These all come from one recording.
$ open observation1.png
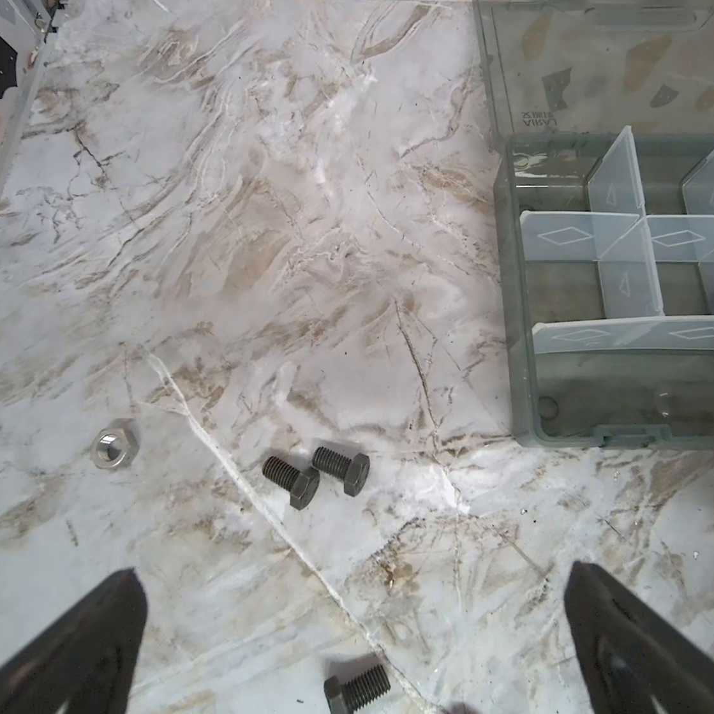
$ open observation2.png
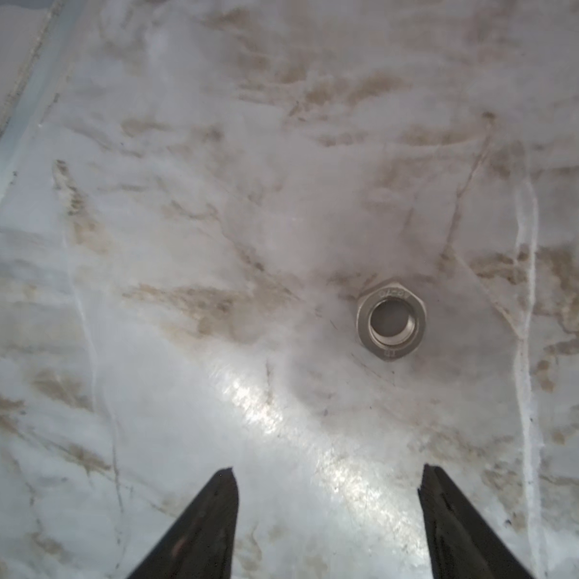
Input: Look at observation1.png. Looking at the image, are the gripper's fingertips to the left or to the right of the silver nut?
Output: right
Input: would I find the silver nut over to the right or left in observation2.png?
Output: right
